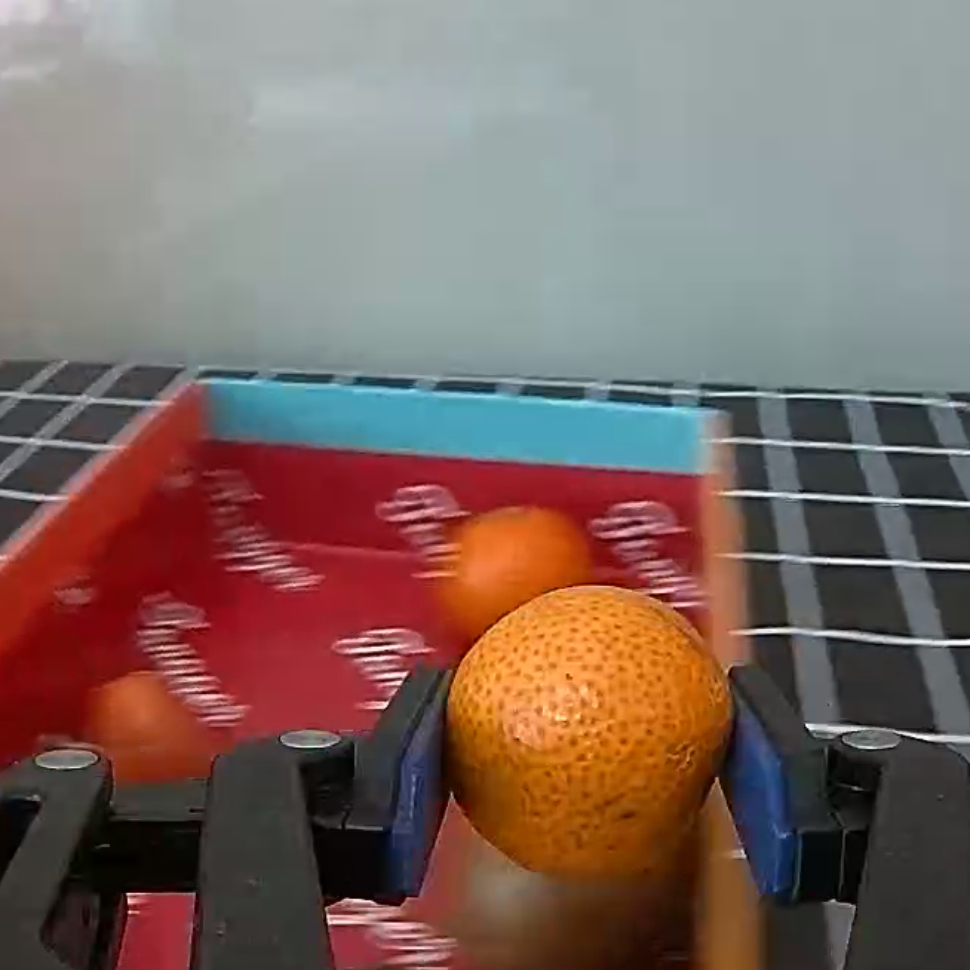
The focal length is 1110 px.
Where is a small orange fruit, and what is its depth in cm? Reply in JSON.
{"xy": [512, 555], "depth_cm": 30.3}
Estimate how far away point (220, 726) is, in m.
0.276
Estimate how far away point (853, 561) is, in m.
0.371
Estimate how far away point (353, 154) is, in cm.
52.4
